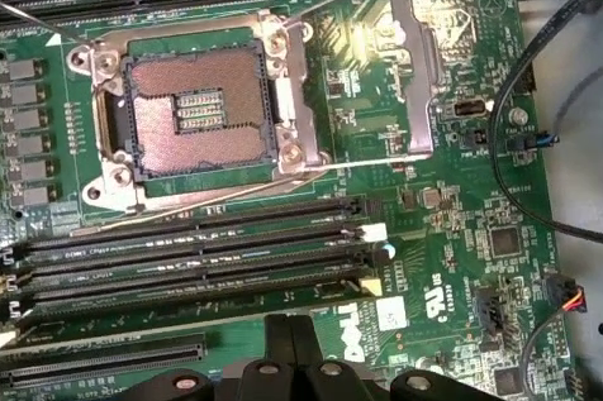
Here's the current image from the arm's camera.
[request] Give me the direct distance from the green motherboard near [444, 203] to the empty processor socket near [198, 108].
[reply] roughly 11.1 cm
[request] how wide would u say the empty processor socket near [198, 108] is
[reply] roughly 5.8 cm
